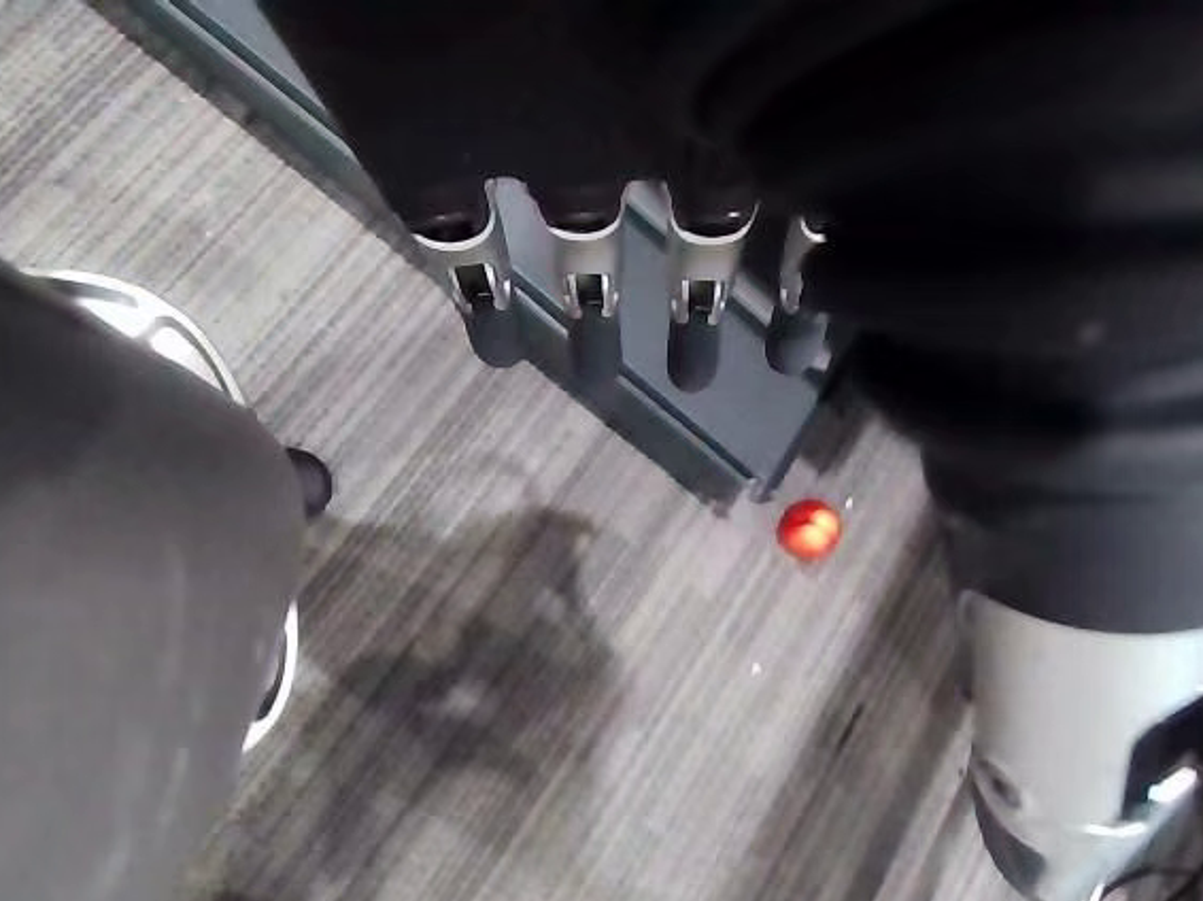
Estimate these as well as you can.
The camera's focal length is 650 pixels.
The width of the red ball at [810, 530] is 6 centimetres.
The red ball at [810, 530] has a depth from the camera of 64 centimetres.
